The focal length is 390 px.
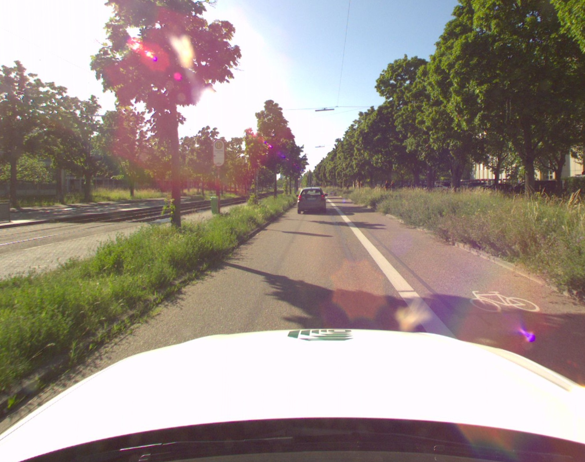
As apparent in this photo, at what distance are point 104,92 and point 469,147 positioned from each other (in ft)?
89.3

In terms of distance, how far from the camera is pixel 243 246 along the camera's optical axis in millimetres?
10395

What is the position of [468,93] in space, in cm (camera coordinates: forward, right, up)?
(1662, 805, 613)

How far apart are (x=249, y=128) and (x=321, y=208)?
587 centimetres

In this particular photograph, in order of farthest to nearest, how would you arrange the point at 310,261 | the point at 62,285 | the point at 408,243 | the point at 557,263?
the point at 408,243, the point at 310,261, the point at 557,263, the point at 62,285

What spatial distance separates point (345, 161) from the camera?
67.1m

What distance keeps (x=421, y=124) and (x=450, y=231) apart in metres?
25.7

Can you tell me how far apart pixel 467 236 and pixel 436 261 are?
1028 millimetres

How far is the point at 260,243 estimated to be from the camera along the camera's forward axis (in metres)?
10.8

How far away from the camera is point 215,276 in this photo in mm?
6991

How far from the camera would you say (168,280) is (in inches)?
240

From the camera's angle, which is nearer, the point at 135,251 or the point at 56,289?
the point at 56,289

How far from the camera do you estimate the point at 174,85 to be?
879 cm

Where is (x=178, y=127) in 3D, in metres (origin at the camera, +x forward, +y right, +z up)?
(9.48, -2.77, 2.52)

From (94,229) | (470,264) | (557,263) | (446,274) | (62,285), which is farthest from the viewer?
(94,229)

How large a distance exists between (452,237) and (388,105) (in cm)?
3458

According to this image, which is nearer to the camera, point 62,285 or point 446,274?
point 62,285

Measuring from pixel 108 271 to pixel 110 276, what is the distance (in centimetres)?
11

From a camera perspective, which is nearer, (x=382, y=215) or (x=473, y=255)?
(x=473, y=255)

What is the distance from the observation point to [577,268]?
4.85 meters

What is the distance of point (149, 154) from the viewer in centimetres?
5923

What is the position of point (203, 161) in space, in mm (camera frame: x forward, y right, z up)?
(49542, -11229, 8794)

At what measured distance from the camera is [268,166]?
30921 mm
